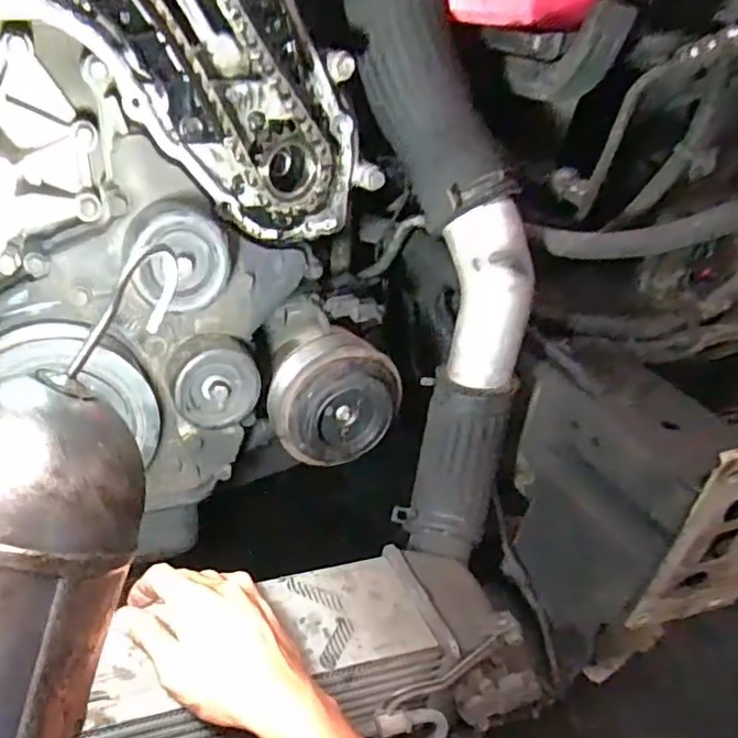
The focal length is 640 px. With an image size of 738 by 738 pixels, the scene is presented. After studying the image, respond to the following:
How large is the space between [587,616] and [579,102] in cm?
43.6

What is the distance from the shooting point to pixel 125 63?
0.44m

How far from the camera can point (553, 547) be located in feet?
2.01

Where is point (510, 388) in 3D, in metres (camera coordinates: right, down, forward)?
(0.113, 0.022, 0.569)

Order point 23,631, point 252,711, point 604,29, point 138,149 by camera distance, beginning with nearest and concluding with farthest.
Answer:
point 23,631
point 252,711
point 138,149
point 604,29

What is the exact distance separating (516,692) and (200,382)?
0.35 meters

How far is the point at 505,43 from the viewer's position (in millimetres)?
561

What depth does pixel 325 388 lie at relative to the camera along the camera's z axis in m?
0.55

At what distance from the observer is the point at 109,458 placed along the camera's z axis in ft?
0.59

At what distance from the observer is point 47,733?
167mm

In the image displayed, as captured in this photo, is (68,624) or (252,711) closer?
(68,624)

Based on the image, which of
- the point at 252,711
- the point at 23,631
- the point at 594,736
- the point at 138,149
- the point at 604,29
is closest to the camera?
the point at 23,631

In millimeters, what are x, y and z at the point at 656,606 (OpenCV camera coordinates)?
(234, 202, 555)

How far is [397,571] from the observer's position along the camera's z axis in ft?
1.64

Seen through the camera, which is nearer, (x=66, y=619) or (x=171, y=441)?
(x=66, y=619)

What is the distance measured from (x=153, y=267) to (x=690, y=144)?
0.40 meters

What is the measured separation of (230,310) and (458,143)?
0.680ft

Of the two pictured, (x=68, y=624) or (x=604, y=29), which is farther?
(x=604, y=29)

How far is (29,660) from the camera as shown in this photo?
160mm

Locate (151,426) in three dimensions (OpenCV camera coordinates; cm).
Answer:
(-17.8, 4.7, 49.9)

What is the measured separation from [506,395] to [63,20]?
416mm

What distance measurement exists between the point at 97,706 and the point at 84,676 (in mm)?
229

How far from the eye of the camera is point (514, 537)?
0.64 meters
